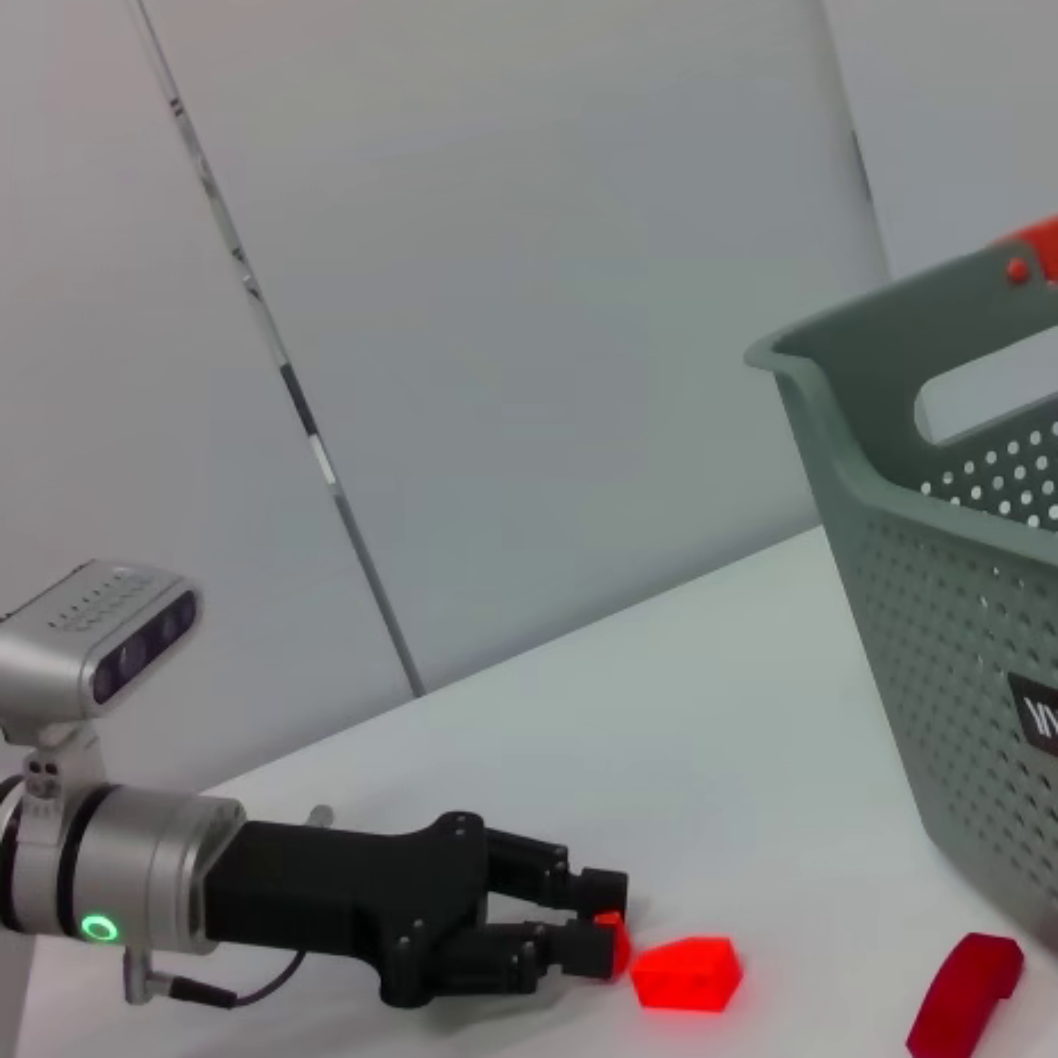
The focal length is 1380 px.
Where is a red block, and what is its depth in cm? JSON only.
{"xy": [689, 974], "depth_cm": 47.3}
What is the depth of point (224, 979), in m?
0.60
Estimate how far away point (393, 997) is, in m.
0.48
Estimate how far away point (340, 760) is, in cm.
78.9
